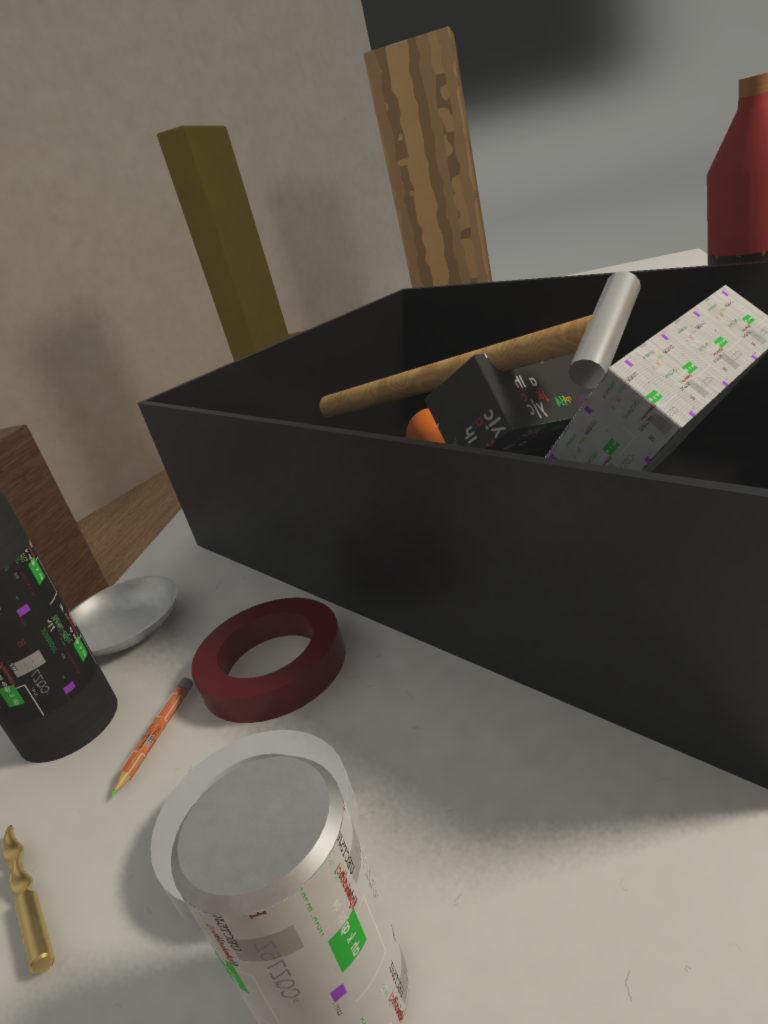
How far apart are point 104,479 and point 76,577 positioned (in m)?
1.277

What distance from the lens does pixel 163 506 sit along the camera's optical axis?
333.1 cm

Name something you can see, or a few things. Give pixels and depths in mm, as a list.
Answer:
- pencil (152,734): 477 mm

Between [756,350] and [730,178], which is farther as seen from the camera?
[730,178]

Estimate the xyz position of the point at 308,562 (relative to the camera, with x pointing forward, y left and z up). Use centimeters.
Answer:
(58.0, 6.5, -4.4)

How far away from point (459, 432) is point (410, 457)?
191 millimetres

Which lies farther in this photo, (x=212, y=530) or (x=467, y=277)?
(x=467, y=277)

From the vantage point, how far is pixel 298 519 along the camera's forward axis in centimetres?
55.5

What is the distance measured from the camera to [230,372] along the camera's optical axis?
73.3 cm

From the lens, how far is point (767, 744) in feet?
1.078

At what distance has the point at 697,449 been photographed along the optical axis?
667 mm

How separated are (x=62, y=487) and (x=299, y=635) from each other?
3195 millimetres

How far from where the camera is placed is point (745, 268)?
59.4 cm

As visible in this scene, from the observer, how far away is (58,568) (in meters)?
2.299

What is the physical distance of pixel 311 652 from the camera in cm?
49.1

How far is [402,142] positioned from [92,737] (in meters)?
2.671

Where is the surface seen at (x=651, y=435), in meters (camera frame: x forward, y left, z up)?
(0.460, -0.183, 0.052)

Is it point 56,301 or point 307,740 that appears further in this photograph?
point 56,301
